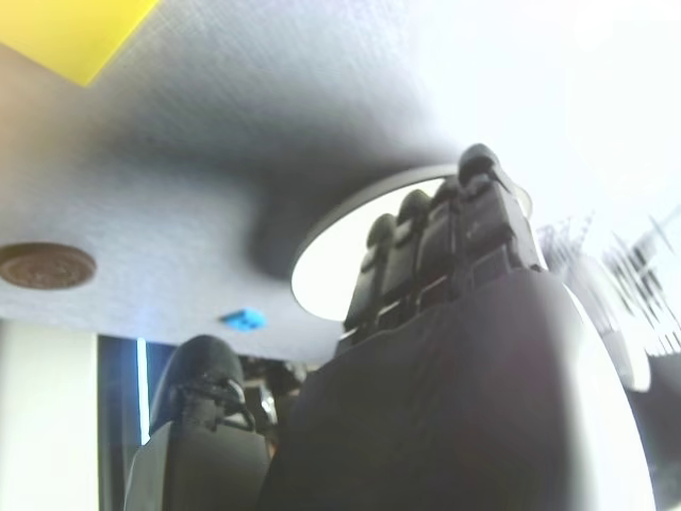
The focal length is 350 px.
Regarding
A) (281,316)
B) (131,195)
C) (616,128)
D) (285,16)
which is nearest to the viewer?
(285,16)

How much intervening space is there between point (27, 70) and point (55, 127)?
0.02 metres

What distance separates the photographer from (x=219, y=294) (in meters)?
0.30

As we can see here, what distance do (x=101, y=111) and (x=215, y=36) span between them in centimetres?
5.3

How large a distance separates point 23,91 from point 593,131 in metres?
0.30

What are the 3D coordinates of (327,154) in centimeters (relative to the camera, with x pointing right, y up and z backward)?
(-2.0, 6.2, -18.6)

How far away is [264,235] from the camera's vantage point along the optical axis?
238 millimetres

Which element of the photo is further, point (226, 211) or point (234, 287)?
point (234, 287)

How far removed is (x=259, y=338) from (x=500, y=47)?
0.39 meters

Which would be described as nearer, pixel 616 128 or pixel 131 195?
pixel 131 195

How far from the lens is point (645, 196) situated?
14.65 inches

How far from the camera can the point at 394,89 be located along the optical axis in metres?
0.16

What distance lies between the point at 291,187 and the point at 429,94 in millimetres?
89

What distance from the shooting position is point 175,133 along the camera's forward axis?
149mm

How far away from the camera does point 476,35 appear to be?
14.8 cm

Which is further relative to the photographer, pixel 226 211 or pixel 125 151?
pixel 226 211

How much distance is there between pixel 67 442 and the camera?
0.45 meters

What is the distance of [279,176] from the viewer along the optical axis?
19.0 centimetres

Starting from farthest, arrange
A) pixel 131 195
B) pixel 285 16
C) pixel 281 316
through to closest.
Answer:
pixel 281 316
pixel 131 195
pixel 285 16

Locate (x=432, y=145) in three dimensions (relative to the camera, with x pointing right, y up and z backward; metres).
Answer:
(0.039, 0.073, -0.202)

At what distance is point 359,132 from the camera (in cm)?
17.8

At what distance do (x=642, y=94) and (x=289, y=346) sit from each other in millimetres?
475

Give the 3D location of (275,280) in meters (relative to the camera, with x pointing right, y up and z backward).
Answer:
(-0.078, -0.008, -0.307)
